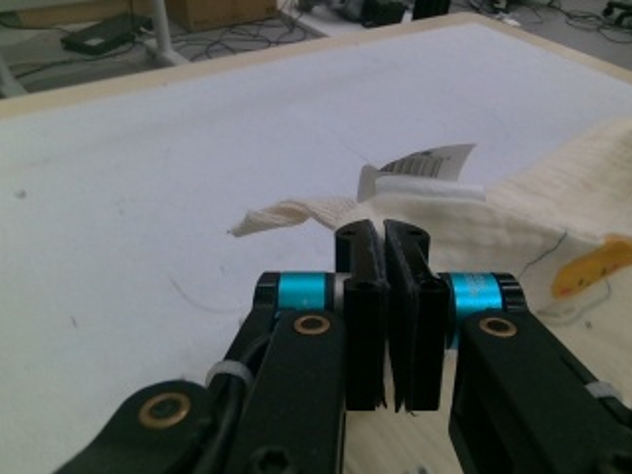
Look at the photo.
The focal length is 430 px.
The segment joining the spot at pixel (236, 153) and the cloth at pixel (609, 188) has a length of 21.3 centimeters.
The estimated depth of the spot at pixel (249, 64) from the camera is 39.1 centimeters.
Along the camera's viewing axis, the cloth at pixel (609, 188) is 19.1 centimeters out.
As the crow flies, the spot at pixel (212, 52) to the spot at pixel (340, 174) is 197.1 centimeters.
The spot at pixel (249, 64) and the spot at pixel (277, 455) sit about 39.2 centimeters from each other.
